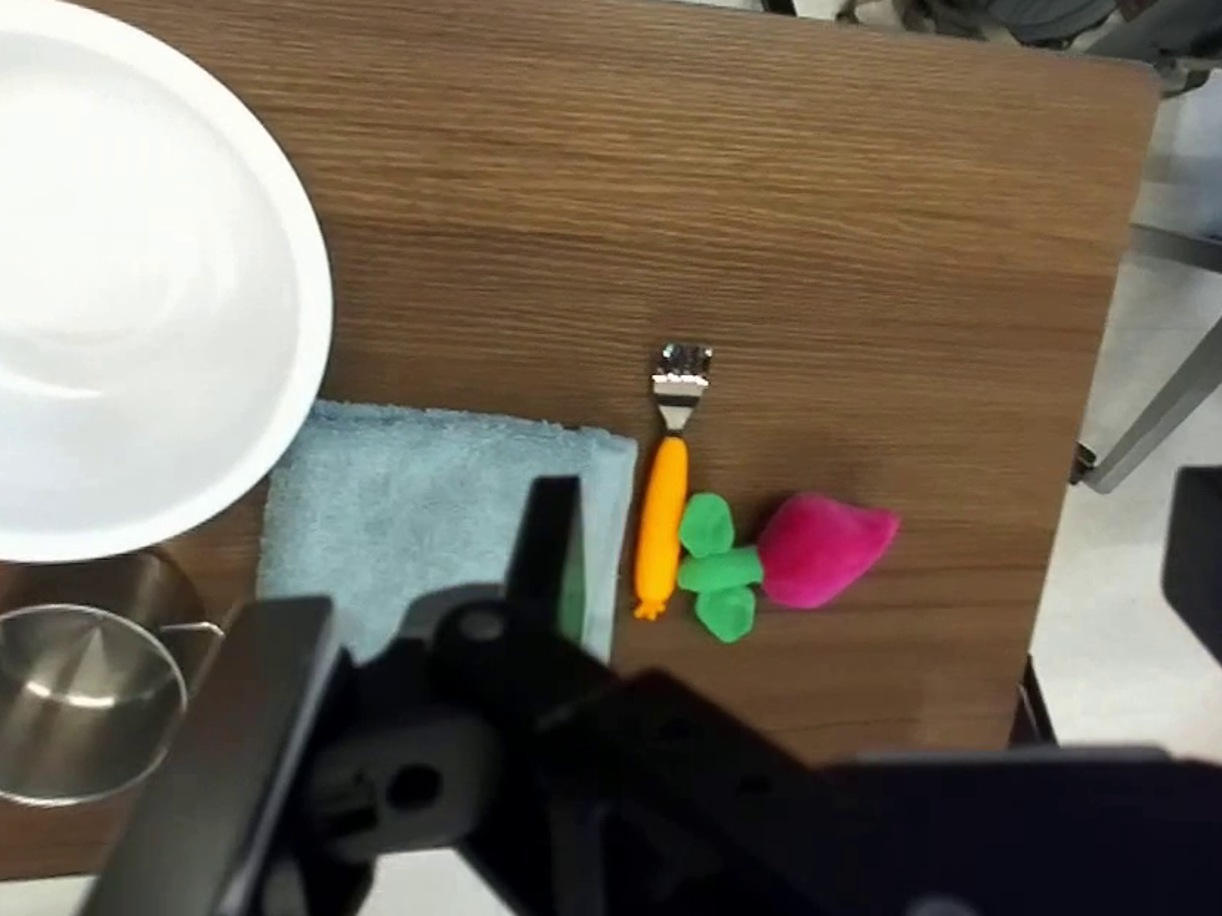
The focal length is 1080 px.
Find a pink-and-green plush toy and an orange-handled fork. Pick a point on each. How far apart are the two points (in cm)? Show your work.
Pink-and-green plush toy: at (819, 551), depth ≈ 52.8 cm
Orange-handled fork: at (664, 504), depth ≈ 53.2 cm
Difference across the image ≈ 7.9 cm
Depth difference = 53.2 - 52.8 = 0.4 cm
Straight-line distance = √(difference across the image² + depth difference²) = √(7.9² + 0.4²) = 7.9 cm
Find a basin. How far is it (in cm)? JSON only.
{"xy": [89, 251], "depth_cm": 43.9}
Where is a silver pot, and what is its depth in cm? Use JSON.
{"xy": [59, 701], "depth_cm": 49.5}
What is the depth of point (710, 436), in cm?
54.2
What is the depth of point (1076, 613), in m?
1.53
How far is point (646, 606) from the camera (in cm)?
55.2
